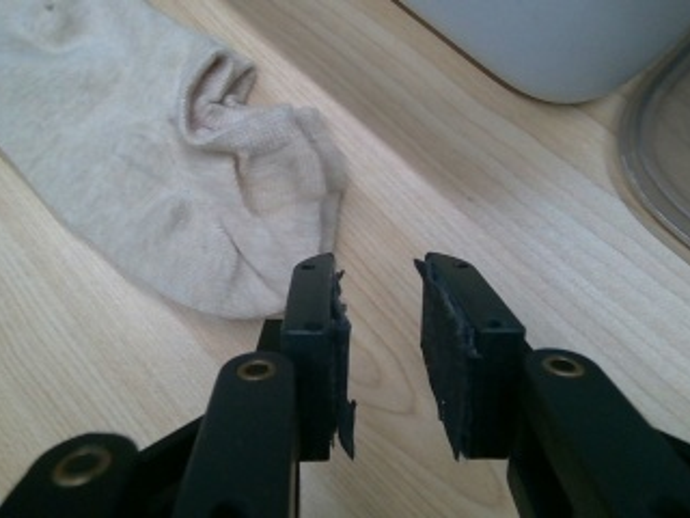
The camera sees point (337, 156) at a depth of 16.8 centimeters.
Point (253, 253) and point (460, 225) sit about 7.1 centimeters from each other.
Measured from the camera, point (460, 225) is 16.0 centimeters away.
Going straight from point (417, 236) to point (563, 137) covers 6.3 centimeters.
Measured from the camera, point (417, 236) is 16.0 centimeters away.
